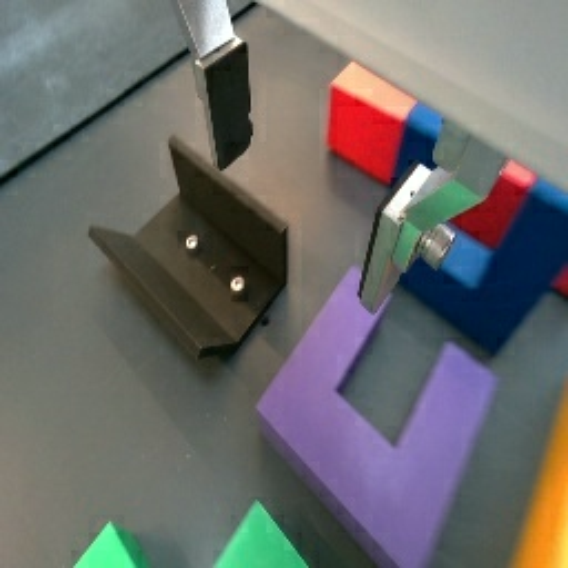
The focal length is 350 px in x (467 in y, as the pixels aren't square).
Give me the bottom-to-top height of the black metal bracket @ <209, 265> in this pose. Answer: 4.9 cm.
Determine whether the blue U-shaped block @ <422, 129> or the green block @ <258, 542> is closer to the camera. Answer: The green block.
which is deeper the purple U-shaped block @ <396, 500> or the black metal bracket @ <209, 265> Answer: The black metal bracket.
